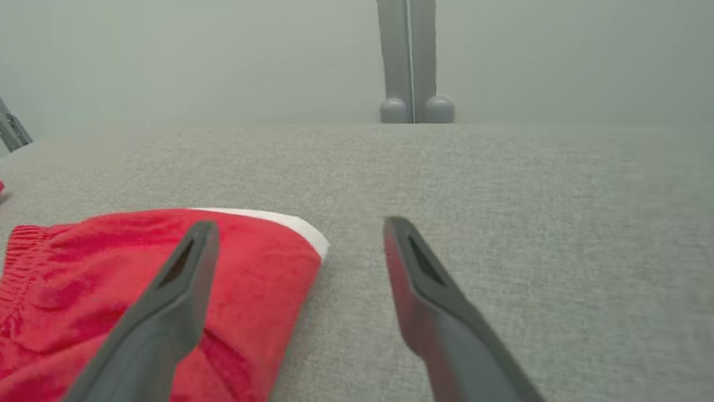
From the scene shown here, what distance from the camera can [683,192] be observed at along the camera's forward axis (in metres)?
0.232

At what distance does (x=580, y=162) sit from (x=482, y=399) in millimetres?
231

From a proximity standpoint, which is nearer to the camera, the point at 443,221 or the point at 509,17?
the point at 443,221

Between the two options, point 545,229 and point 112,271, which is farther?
point 545,229

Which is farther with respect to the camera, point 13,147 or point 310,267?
point 13,147

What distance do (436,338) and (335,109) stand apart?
2.042 feet

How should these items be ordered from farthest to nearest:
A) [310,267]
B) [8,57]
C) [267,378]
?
[8,57] → [310,267] → [267,378]

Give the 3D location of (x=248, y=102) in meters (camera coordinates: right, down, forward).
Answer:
(-0.188, -0.172, 0.707)

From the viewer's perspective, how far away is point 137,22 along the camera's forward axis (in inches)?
25.98

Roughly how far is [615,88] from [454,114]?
0.611 ft

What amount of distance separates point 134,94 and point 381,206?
2.371 feet

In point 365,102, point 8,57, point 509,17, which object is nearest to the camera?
point 509,17

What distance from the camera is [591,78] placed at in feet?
1.814

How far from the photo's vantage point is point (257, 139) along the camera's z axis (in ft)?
1.138

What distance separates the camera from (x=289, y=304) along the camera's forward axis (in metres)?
0.167

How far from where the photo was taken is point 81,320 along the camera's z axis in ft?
0.466

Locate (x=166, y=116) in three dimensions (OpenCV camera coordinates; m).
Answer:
(-0.376, -0.168, 0.782)

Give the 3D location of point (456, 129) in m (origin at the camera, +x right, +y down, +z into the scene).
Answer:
(0.073, -0.053, 0.328)

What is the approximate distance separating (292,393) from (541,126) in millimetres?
248

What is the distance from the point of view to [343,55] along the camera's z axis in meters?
0.614

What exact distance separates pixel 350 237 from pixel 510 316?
84mm

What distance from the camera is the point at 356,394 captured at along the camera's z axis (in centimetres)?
16.2

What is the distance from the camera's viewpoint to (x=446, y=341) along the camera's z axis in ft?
0.257
